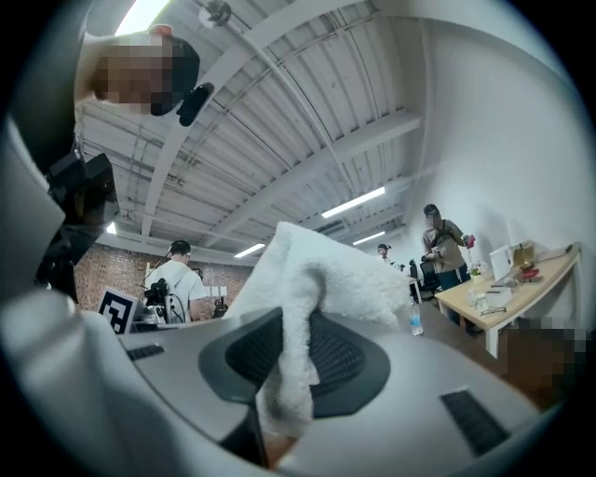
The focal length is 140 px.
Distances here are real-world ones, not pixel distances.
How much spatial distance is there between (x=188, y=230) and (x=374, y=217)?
19.401 ft

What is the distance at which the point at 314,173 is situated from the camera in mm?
2045

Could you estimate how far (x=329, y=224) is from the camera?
4661mm

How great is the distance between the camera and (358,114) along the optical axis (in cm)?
147.9

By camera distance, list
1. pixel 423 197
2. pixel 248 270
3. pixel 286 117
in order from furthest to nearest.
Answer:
pixel 248 270, pixel 423 197, pixel 286 117

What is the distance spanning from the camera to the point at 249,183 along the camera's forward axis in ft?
7.708

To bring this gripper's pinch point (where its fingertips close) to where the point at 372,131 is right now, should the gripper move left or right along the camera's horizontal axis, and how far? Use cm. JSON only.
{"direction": "right", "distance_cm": 102.4}

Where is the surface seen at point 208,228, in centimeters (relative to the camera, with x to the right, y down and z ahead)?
(-242.2, -22.9, 339.8)

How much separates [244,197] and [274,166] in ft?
3.057

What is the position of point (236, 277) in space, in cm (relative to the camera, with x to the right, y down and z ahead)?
(-218.4, 140.0, 459.9)

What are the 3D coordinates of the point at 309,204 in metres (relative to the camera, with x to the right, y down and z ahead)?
(0.273, -0.798, 3.361)

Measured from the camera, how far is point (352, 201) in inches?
93.86

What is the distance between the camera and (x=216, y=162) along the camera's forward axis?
70.60 inches

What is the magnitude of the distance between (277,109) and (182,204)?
2.500m

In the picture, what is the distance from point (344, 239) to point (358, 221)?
0.893m

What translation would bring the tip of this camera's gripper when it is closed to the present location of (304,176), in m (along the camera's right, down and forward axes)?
(0.094, -0.993, 1.968)

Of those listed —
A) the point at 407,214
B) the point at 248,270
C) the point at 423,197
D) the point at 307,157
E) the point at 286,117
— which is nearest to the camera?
the point at 286,117

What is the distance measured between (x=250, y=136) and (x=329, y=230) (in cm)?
366.7

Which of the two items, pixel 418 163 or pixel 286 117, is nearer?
pixel 286 117

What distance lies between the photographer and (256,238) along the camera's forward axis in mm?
4509

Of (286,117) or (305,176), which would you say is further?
(305,176)

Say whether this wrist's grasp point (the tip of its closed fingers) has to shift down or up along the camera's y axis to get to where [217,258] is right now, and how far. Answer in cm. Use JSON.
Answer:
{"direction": "down", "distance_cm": 63.8}

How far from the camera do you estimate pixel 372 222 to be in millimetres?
4728

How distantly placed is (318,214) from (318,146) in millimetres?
2090

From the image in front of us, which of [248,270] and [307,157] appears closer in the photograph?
[307,157]

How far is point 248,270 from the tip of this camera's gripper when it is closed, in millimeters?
5491

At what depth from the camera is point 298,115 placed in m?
1.423
